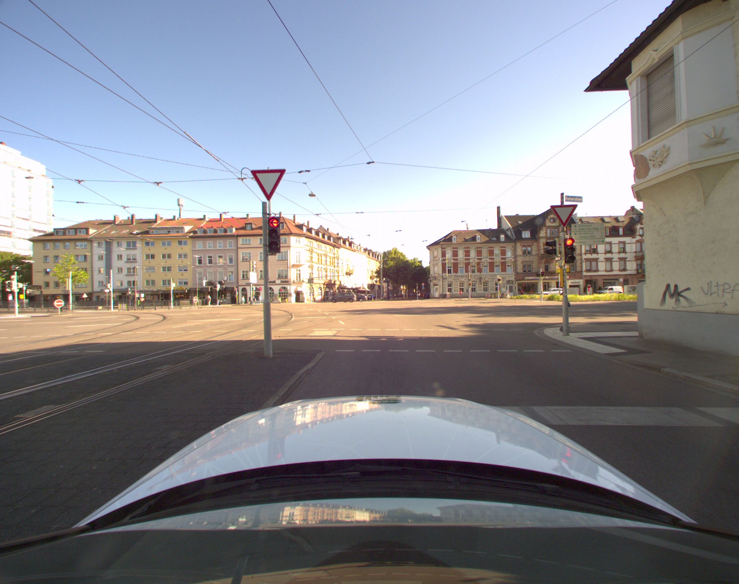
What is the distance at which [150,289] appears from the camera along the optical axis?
58441mm

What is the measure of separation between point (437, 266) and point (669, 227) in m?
52.1

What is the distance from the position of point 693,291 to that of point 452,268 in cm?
5219

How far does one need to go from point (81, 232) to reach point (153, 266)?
18.0m

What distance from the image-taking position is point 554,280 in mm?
56416

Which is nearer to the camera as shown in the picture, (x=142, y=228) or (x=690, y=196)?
(x=690, y=196)

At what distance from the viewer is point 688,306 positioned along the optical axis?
6.51m

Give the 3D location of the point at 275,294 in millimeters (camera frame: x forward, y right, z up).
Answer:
(57860, -20670, -836)

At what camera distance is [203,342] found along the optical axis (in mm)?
8183

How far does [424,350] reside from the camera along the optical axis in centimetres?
696

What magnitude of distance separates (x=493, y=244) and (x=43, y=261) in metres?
95.3

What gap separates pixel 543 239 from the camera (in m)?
56.6

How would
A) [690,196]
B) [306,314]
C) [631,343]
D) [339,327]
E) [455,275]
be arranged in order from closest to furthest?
[690,196], [631,343], [339,327], [306,314], [455,275]

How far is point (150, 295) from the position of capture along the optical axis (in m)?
61.0

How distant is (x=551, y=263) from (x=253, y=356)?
63.9 m

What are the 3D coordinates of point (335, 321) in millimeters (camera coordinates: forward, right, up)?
(13986, -1956, -1533)

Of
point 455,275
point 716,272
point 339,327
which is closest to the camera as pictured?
point 716,272

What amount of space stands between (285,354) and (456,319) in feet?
32.7

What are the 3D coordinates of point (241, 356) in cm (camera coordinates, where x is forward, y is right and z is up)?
(633, -304, -150)

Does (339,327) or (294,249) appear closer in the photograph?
(339,327)

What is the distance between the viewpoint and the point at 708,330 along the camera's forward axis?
605 cm

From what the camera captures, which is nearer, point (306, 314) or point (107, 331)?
point (107, 331)

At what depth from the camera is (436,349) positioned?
726 cm
